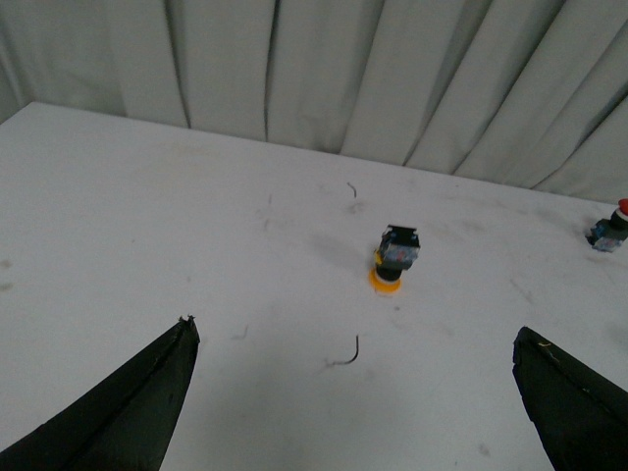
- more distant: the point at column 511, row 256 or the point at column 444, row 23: point at column 511, row 256
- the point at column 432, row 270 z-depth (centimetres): 48.5
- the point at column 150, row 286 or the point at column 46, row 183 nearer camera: point at column 150, row 286
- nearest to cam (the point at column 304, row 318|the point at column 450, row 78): point at column 304, row 318
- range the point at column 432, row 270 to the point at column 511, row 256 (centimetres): 13.2
